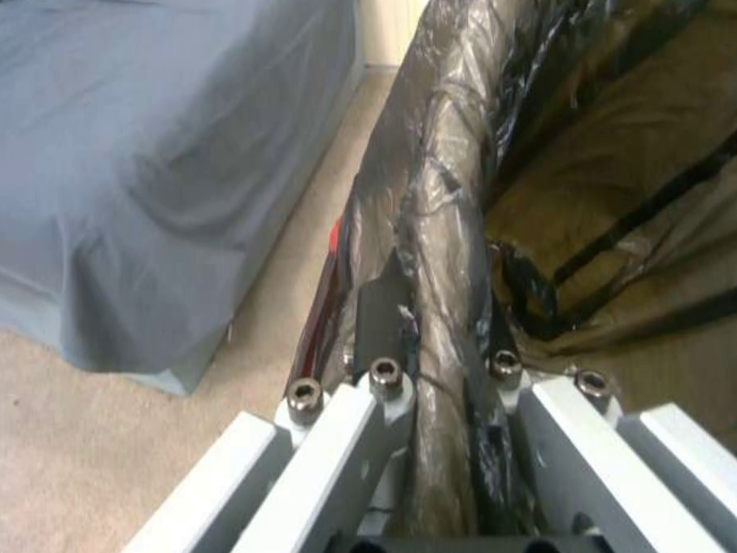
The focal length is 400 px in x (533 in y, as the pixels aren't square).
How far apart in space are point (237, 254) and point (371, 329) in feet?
1.482

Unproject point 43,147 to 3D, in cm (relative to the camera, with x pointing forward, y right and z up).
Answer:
(42.3, -34.8, 10.4)

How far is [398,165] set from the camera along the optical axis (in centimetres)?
16.6

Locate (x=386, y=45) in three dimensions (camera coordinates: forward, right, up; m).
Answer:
(1.002, 0.048, 0.437)

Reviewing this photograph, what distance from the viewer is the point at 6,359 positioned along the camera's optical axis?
0.690 metres

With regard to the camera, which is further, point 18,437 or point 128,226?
point 18,437

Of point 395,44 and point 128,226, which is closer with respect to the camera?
point 128,226

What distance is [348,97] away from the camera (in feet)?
3.048

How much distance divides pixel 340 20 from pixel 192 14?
289 millimetres

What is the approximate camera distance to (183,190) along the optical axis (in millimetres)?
449

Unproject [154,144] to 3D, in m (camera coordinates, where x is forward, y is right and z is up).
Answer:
(0.421, -0.226, 0.106)

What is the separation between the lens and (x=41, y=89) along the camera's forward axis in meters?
0.513

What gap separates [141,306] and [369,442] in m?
0.408

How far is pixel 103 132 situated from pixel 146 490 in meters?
0.341

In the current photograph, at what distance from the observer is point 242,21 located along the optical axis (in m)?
0.547

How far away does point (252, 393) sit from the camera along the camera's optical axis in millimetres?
578

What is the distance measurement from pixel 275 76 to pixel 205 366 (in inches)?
13.56

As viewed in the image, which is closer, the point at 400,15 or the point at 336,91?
the point at 336,91

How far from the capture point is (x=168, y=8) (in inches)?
24.45

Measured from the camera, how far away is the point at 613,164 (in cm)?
24.0

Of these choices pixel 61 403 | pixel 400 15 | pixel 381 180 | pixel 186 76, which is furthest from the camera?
pixel 400 15

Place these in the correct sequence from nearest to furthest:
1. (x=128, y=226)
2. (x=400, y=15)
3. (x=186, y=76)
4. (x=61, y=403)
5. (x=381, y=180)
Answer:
1. (x=381, y=180)
2. (x=128, y=226)
3. (x=186, y=76)
4. (x=61, y=403)
5. (x=400, y=15)

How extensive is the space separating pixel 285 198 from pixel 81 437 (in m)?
0.406
